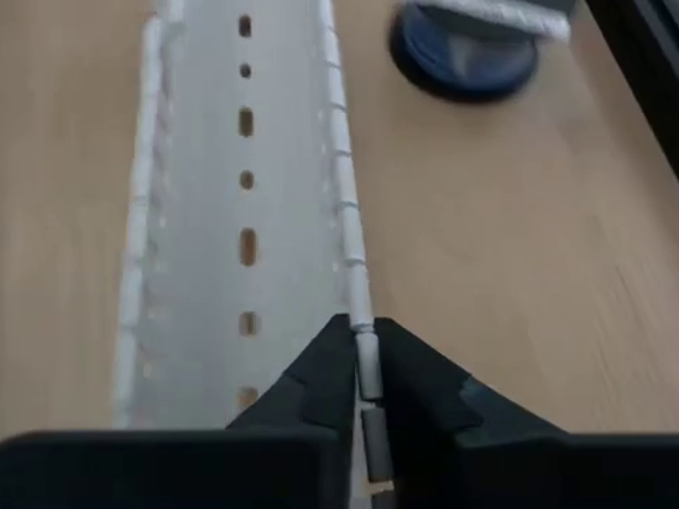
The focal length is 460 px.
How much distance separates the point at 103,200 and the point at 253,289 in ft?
0.22

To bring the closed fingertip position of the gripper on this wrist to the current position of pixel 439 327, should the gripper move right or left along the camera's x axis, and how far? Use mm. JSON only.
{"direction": "right", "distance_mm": 28}

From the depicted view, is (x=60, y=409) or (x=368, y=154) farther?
(x=368, y=154)

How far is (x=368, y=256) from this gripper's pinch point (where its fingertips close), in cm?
5.9

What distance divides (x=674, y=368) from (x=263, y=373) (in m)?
0.14

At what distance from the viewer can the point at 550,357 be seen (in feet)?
0.52

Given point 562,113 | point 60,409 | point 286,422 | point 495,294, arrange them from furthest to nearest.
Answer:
point 562,113, point 495,294, point 60,409, point 286,422

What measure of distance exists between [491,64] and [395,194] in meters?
0.07

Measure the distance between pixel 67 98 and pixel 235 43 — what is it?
0.07 m

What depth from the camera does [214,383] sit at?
0.14 metres

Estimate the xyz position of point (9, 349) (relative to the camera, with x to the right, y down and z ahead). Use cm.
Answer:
(-10.5, 3.0, 13.9)

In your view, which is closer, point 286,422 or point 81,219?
point 286,422

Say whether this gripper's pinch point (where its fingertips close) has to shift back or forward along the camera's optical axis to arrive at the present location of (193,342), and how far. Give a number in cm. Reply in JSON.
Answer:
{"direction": "forward", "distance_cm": 3.4}

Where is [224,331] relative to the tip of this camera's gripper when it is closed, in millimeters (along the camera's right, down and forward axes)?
(-42, 5, 37)

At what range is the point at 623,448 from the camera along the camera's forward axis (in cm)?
3.7

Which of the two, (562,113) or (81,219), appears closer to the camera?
(81,219)

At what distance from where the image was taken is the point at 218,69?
188 mm

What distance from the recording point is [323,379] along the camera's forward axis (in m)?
0.07

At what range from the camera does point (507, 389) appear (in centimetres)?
15.1

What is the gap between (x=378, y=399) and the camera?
3.42 inches

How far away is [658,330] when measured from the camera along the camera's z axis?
16.5 centimetres

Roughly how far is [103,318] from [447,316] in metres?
0.12

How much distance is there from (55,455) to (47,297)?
0.444ft

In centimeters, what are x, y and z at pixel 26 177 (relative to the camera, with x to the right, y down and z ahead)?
(-11.6, -2.9, 16.4)

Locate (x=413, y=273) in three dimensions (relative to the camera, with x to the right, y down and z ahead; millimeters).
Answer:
(26, 7, 164)

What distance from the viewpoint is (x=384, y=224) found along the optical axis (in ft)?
0.56

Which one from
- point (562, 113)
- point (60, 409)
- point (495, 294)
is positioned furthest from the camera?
point (562, 113)
